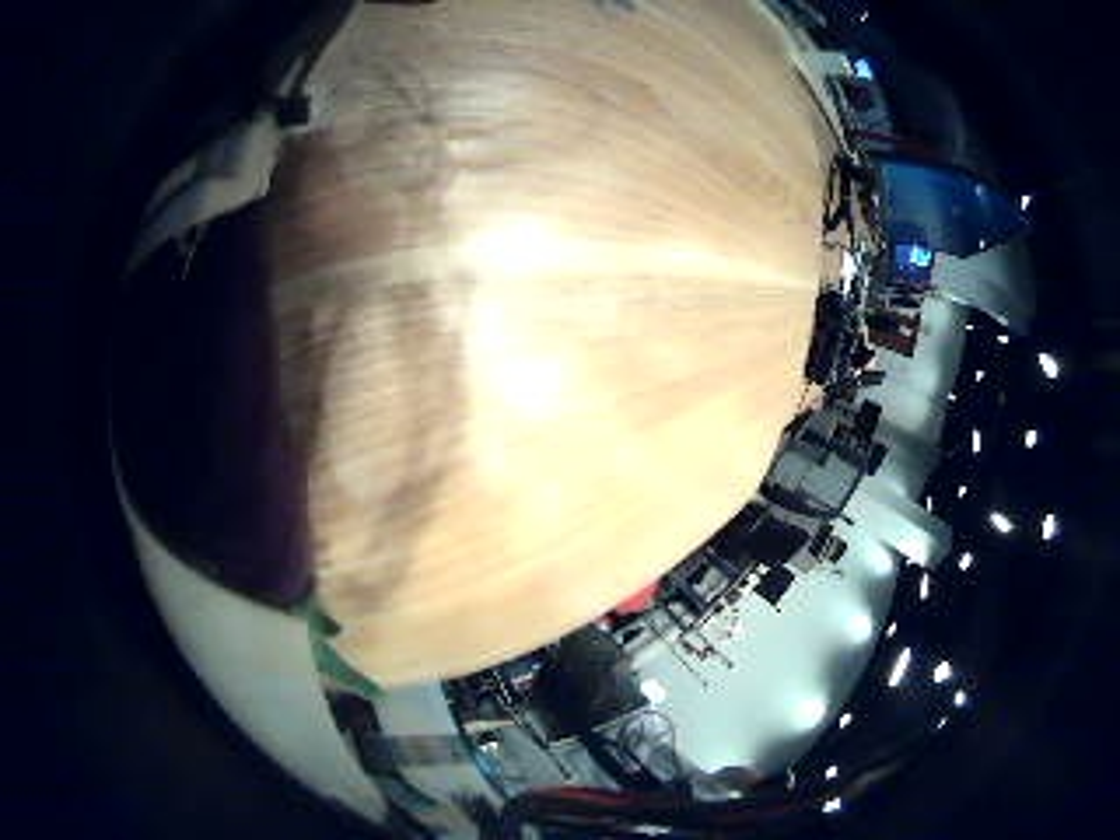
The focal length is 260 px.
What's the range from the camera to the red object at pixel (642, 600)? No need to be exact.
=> 114 cm
